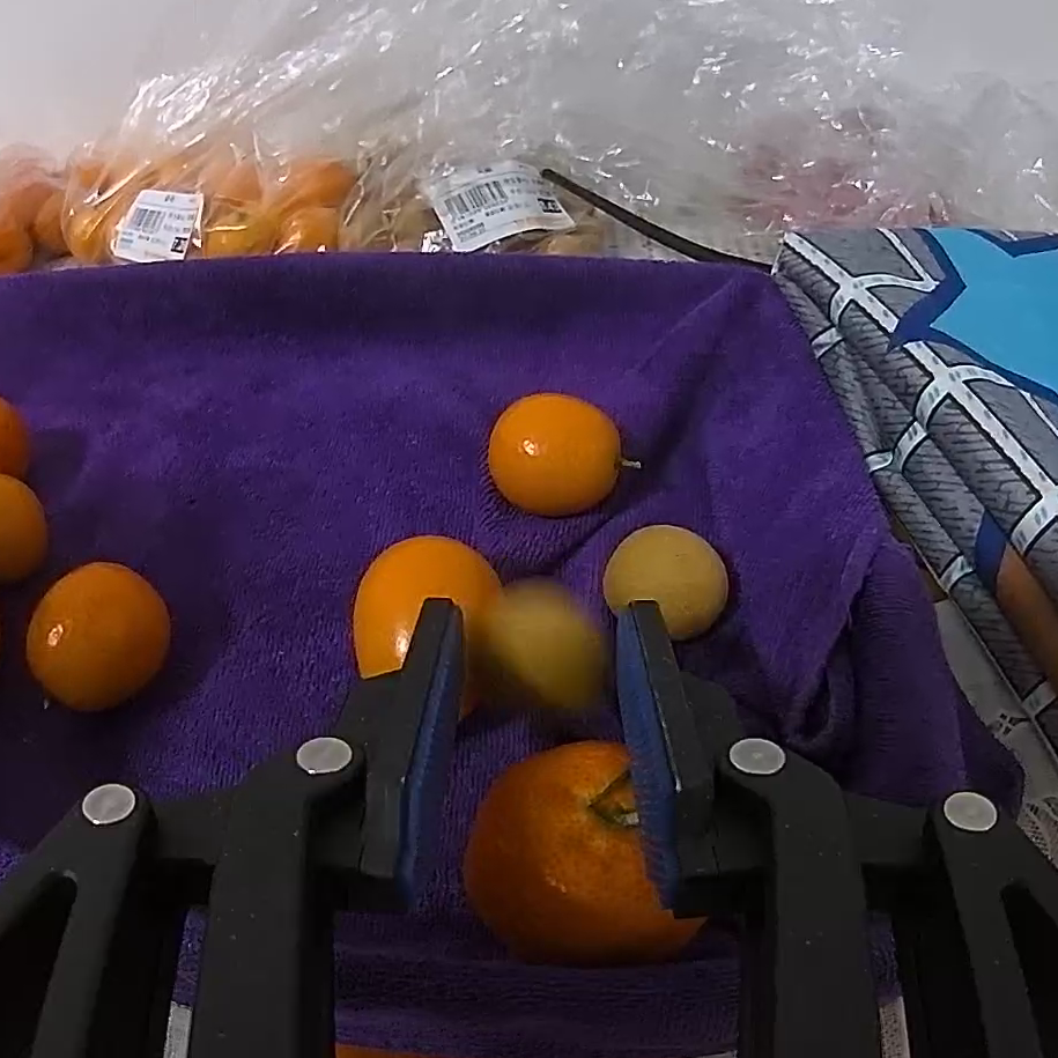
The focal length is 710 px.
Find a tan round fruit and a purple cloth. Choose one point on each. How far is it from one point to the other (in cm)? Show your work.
Tan round fruit: pixel (664, 563), depth ~ 15.0 cm
Purple cloth: pixel (246, 428), depth ~ 21.3 cm
Gap across the image ~ 12.3 cm
Depth gap = 21.3 - 15.0 = 6.3 cm
Straight-line distance = sqrt(gap across the image**2 + depth gap**2) = sqrt(12.3**2 + 6.3**2) = 13.8 cm
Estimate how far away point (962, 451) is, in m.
0.15
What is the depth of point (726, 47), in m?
0.30
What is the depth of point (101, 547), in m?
0.17
